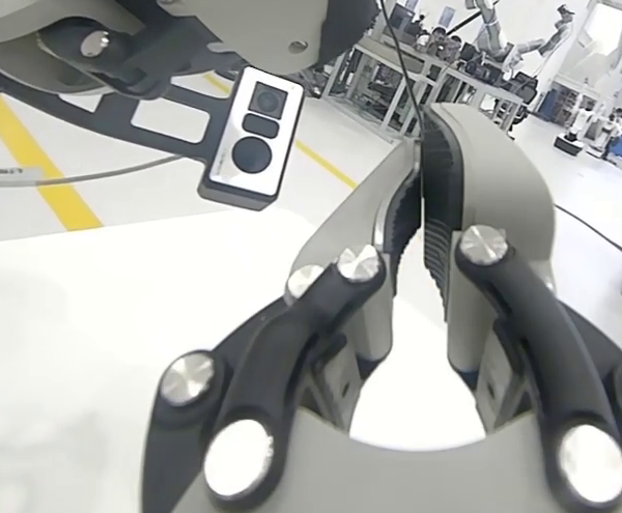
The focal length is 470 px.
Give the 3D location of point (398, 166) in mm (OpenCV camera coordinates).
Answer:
(21, -22, 111)

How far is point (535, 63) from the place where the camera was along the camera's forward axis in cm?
401.4

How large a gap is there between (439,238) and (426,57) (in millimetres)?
4089

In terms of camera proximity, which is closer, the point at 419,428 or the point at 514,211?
the point at 514,211

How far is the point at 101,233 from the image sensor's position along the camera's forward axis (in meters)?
0.565

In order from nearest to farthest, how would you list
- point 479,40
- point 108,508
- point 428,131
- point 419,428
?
point 428,131
point 108,508
point 419,428
point 479,40

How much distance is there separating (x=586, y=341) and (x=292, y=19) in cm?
10.8

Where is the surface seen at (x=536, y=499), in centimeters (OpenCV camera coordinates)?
(2.7, 2.8, 5.8)

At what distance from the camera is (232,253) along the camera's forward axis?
0.615 meters

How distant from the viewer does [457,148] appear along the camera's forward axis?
9.8 cm

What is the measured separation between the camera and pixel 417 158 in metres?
0.112

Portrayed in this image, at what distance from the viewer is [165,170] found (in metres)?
2.196

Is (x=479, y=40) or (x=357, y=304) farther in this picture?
(x=479, y=40)

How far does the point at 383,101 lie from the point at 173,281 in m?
3.900

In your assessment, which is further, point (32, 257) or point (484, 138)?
point (32, 257)

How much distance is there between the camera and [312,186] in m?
2.611

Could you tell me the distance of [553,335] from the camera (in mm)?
71

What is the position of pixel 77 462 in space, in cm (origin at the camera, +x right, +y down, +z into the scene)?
(-13.6, 11.8, 37.4)

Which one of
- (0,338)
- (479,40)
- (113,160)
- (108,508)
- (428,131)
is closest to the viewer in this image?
(428,131)

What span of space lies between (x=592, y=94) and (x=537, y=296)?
23.229 ft

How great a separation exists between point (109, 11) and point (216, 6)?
0.103 feet

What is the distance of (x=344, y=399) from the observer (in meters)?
0.093
